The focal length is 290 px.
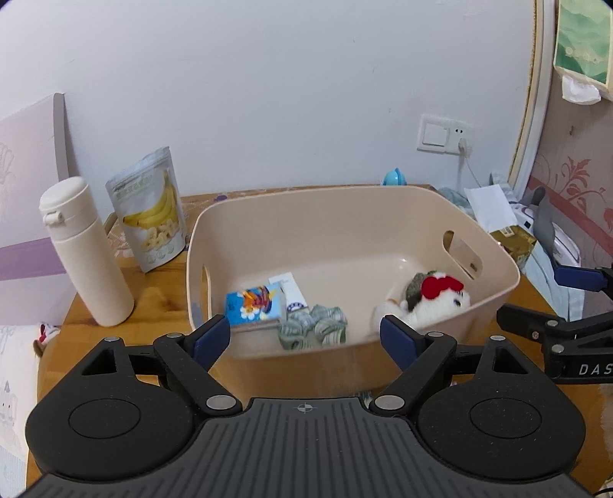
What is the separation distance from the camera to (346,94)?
0.50m

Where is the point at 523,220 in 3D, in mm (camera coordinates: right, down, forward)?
(489, -69, 503)

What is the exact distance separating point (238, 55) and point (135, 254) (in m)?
0.38

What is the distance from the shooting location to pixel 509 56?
1.549ft

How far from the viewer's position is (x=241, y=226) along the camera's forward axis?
0.31 m

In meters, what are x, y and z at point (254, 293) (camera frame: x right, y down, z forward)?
(-0.054, 0.045, 0.301)

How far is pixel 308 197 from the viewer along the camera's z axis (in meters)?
0.32

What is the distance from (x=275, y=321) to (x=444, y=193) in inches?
23.10

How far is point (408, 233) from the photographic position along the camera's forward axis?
37.2 centimetres

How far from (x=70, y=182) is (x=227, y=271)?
0.21m

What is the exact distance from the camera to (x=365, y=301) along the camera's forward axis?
33.7cm

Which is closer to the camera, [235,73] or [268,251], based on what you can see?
[268,251]

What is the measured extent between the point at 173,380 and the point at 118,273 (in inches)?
10.70

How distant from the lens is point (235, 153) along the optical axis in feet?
1.74

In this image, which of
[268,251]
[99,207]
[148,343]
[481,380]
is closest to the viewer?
[481,380]

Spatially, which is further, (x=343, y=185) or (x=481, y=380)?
(x=343, y=185)

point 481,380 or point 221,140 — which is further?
point 221,140

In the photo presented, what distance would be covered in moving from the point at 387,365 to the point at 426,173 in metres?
0.58

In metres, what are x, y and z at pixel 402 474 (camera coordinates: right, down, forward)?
(0.018, 0.041, 0.038)

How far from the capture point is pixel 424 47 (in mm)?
455

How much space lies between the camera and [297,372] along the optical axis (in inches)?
6.67

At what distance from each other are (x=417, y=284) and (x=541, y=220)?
0.44m

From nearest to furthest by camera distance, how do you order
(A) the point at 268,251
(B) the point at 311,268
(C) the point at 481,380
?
1. (C) the point at 481,380
2. (A) the point at 268,251
3. (B) the point at 311,268
